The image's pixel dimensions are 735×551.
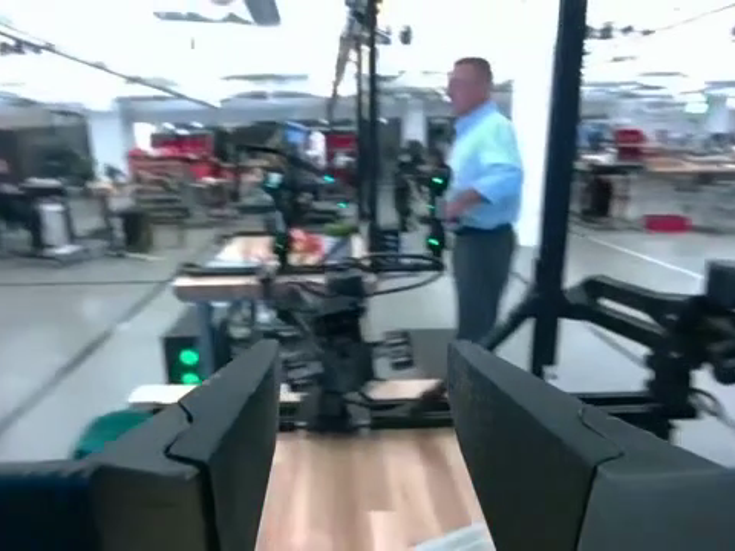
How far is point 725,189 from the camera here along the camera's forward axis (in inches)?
214.24

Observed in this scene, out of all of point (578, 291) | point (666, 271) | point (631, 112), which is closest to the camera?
point (578, 291)

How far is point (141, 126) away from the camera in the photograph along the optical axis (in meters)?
4.747

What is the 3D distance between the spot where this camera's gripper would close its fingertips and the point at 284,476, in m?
0.687

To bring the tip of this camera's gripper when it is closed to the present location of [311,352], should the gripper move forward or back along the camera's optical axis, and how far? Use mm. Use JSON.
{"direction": "forward", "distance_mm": 577}

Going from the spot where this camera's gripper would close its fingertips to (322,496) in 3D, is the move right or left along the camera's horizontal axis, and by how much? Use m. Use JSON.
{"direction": "left", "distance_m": 0.065}

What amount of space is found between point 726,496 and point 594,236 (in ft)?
19.822

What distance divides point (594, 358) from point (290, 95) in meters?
3.475

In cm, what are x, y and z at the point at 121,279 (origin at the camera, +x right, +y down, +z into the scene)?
(-236.1, 3.7, 457.2)

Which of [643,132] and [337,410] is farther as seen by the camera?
[643,132]

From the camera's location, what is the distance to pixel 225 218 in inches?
199.00

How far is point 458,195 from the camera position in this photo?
1.989 m

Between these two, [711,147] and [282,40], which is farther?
[711,147]

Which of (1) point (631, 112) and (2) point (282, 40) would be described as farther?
(1) point (631, 112)

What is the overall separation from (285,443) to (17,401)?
2.434 meters

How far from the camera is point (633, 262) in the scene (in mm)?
4731

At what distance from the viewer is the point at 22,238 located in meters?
4.841

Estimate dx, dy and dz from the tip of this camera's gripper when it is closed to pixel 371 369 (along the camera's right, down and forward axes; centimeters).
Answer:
(0.2, 11.1, 58.0)

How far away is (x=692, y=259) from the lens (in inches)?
185.00

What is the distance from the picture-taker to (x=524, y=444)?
0.077 metres

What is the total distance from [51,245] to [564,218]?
5391 millimetres

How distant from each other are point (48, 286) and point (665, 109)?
20.611 ft

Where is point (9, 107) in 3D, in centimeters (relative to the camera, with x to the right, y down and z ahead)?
(-351.3, -165.0, 457.6)

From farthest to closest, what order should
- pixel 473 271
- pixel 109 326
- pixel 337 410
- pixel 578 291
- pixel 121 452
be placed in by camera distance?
pixel 109 326 > pixel 473 271 > pixel 578 291 > pixel 337 410 > pixel 121 452

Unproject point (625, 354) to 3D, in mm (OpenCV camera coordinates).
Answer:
(1571, 484, 3146)

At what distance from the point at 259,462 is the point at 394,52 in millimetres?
4762

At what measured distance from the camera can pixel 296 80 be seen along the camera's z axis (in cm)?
467.8
